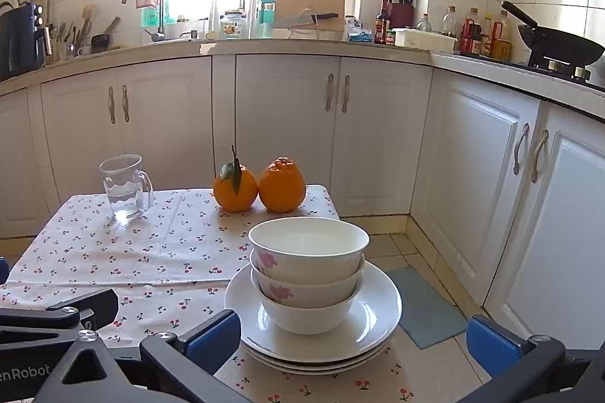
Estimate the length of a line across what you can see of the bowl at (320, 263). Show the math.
Real span ≈ 9.2 cm
Edges: (254, 250), (363, 250)
Span in the image = 363 - 254 = 109 px
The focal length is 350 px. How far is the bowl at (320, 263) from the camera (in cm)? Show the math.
Distance from the camera = focal length · real span / span in the image = 350 · 9.2 / 109 = 29.5 cm
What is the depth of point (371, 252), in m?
1.50
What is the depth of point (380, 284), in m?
0.40
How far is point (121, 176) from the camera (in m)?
0.48
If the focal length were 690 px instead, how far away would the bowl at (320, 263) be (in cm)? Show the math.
Distance from the camera = focal length · real span / span in the image = 690 · 9.2 / 109 = 58.2 cm
